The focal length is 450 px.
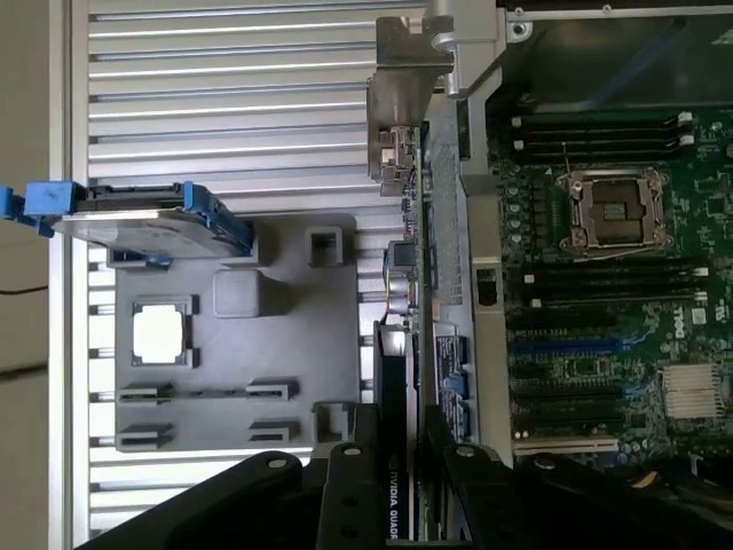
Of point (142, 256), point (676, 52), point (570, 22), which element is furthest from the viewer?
point (142, 256)

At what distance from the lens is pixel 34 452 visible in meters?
1.113

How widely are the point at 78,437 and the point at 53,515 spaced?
0.071 metres

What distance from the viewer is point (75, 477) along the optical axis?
1.321ft

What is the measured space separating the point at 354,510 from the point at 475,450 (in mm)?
46

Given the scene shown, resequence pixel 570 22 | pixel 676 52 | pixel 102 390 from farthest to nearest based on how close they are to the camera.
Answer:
pixel 102 390 → pixel 676 52 → pixel 570 22

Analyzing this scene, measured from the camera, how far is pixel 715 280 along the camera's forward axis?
392 millimetres

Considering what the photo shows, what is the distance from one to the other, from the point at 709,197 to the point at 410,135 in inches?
14.37

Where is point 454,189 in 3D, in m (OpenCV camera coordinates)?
(0.054, -0.056, 0.280)

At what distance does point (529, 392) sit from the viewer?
0.385 meters

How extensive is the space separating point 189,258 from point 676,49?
40.1cm

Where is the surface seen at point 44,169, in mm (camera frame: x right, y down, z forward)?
(-913, -313, 1265)

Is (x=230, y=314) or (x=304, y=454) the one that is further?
(x=304, y=454)

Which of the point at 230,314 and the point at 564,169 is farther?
the point at 564,169

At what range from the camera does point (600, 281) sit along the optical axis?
39.0 cm

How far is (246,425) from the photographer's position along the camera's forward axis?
39.9 cm

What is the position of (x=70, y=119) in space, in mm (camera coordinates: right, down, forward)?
(-283, -153, 427)

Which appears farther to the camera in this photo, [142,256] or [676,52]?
[142,256]

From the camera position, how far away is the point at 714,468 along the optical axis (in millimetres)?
376

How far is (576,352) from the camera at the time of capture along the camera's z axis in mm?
387

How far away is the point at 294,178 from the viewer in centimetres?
42.0

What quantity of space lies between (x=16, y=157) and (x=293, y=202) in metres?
1.285

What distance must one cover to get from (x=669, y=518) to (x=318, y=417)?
1.038ft
